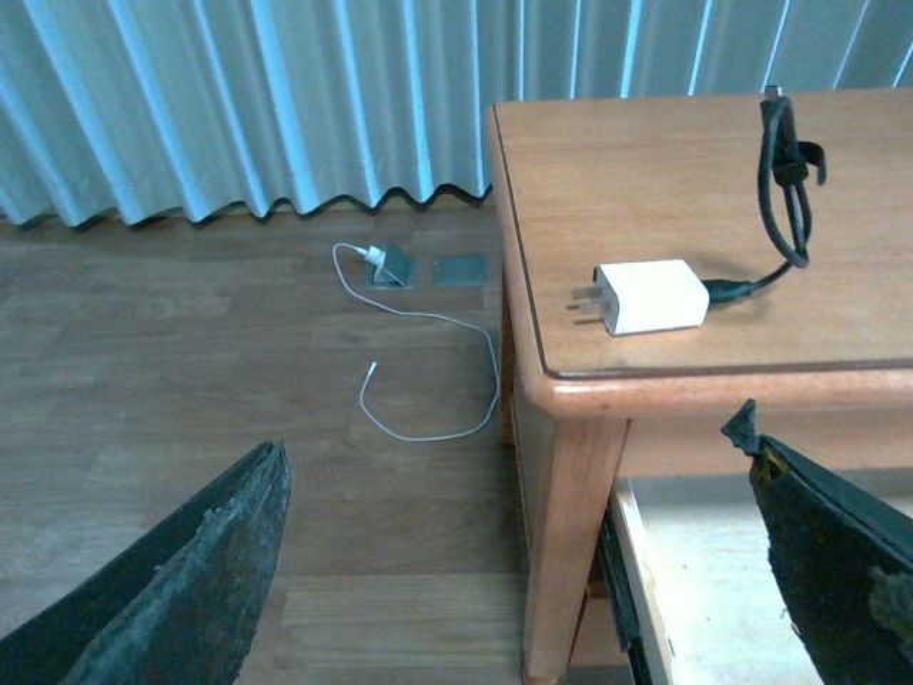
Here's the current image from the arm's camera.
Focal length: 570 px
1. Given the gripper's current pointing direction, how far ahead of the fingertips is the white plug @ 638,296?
0.177 metres.
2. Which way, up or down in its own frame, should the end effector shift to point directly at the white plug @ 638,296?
Down.
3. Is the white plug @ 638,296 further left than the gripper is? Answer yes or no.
No.
